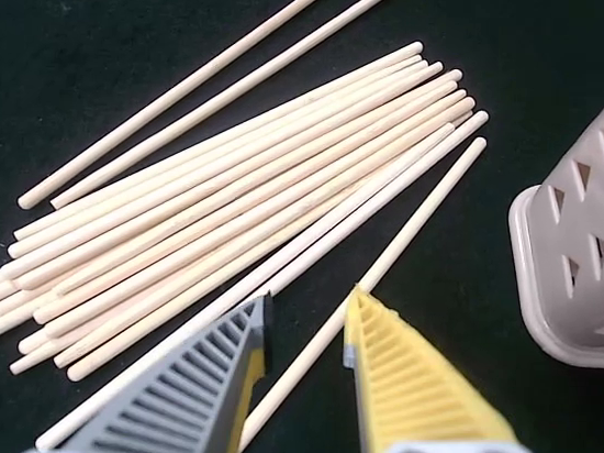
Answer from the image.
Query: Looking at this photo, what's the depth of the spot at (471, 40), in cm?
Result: 24.3 cm
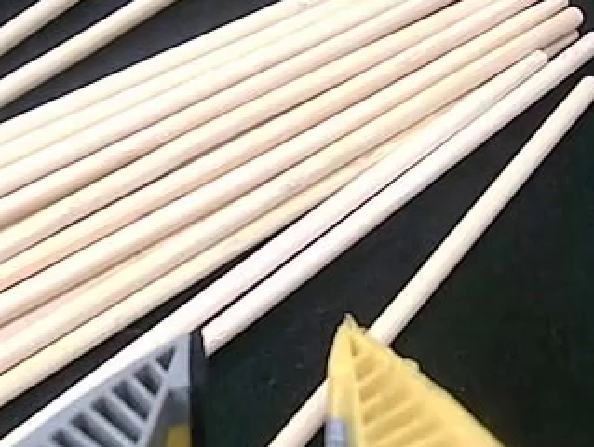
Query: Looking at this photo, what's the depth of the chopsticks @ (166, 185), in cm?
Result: 19.1 cm
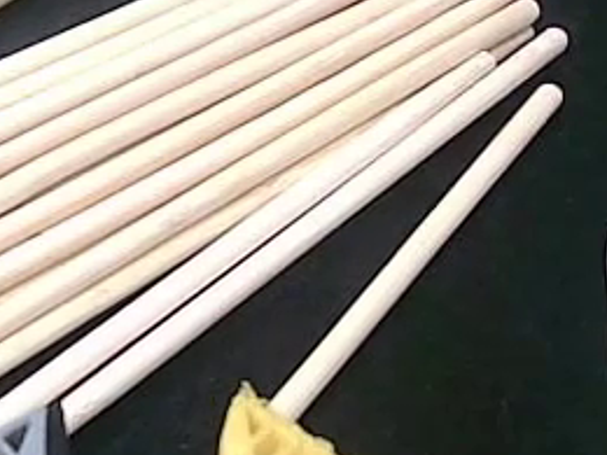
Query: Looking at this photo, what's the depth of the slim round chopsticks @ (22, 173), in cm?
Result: 19.1 cm
